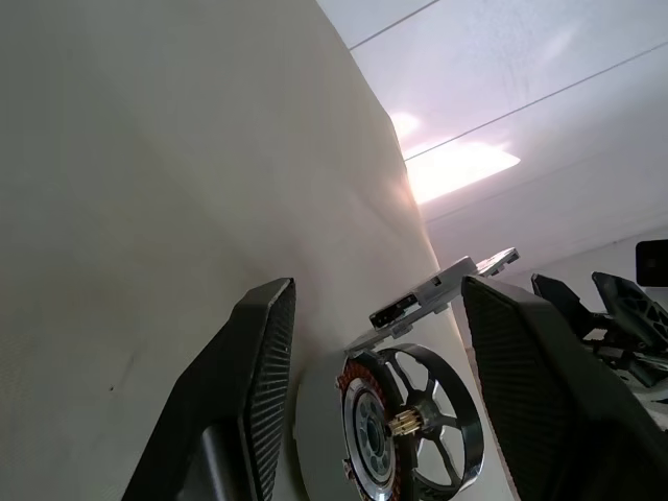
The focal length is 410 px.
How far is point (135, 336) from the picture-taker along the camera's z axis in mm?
138

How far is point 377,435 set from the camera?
20.9 cm

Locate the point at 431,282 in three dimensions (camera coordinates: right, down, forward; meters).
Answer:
(0.048, 0.015, 0.203)

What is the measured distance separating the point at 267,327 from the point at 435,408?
7.19 inches

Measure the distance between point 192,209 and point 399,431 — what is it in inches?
6.08

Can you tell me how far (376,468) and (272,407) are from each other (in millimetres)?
144

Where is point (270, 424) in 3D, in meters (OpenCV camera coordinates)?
(-0.011, 0.031, 0.073)

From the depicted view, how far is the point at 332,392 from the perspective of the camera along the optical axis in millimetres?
199

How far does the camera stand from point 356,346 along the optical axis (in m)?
0.228

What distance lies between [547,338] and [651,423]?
1.8 cm

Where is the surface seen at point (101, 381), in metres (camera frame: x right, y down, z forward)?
(-0.070, 0.039, 0.123)

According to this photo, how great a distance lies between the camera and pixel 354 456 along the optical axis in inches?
7.26

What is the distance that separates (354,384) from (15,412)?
0.146 m

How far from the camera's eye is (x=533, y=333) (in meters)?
0.069

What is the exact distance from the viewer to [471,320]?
4.00 inches

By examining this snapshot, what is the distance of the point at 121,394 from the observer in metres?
0.127

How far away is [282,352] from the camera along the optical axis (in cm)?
8.5

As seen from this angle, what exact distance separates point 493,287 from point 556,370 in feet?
0.092
